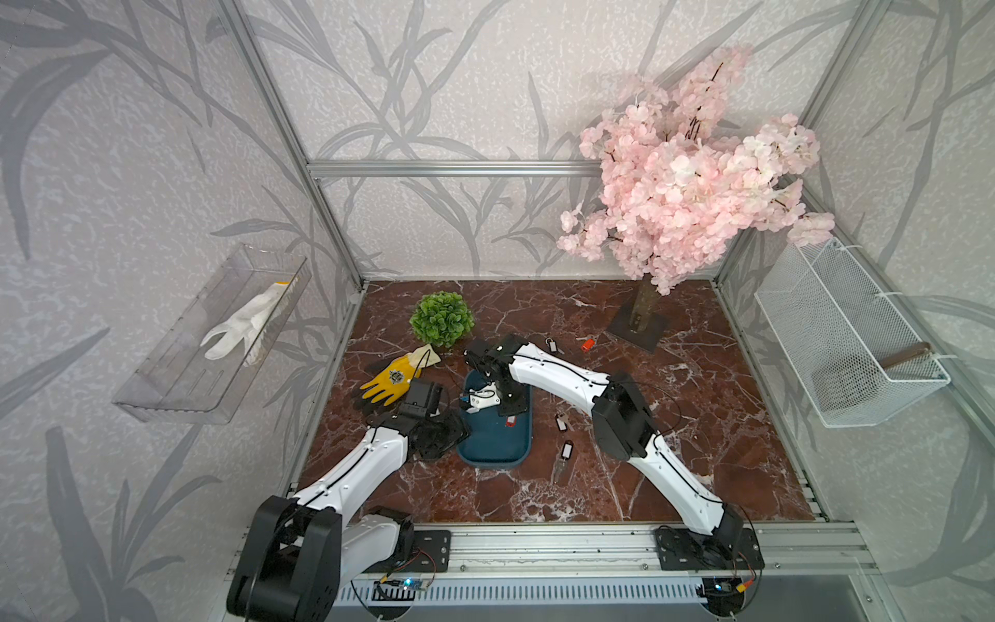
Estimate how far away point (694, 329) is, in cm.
110.9
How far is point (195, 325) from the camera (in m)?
0.67
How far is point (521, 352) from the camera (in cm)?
70.4
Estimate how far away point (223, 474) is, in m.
0.73
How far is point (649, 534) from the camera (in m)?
0.79
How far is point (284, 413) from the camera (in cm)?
90.7
